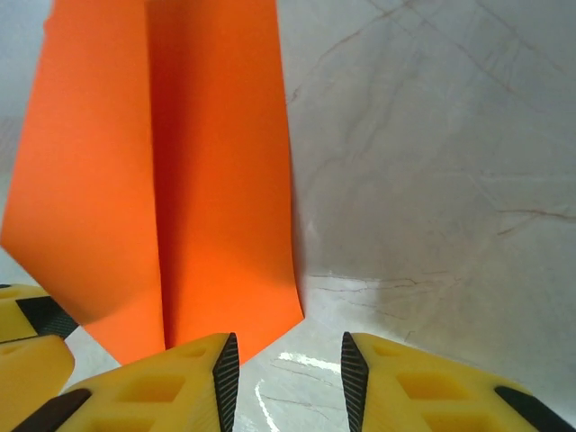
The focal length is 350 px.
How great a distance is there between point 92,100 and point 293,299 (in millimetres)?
102

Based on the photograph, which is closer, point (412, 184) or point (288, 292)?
point (412, 184)

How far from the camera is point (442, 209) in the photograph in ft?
0.256

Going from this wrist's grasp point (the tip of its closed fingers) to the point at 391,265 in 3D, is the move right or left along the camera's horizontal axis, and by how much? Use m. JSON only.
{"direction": "right", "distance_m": 0.026}

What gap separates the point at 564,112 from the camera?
0.199 feet

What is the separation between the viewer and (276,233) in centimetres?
10.6

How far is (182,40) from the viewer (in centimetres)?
9.7

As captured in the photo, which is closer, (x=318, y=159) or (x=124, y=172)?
(x=318, y=159)

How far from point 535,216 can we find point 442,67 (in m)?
0.034

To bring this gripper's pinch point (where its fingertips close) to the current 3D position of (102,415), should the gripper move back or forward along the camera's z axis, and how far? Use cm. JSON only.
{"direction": "back", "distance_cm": 3.7}

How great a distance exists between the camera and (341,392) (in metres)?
0.118

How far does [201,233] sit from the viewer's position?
0.123 m

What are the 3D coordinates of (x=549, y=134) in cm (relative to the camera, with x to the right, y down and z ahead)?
(4.8, -1.5, 6.3)

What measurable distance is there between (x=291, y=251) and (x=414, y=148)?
0.155 ft

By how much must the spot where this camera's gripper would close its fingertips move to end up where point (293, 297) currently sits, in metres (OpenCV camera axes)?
(0.002, -0.009, 0.021)

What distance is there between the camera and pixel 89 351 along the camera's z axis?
24.4cm

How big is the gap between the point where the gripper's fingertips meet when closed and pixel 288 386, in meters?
0.050

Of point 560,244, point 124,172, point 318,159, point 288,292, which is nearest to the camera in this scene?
point 560,244

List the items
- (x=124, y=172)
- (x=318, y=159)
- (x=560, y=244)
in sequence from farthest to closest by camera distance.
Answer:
(x=124, y=172) > (x=318, y=159) > (x=560, y=244)

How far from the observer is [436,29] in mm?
66

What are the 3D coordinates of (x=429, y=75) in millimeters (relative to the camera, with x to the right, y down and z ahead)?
(29, -28, 70)

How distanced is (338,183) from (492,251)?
0.038m

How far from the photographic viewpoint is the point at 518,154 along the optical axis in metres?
0.067

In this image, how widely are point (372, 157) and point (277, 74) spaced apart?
31 millimetres

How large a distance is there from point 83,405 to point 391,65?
0.280 feet

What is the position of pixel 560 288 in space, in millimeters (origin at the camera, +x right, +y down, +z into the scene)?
(56, 14, 71)
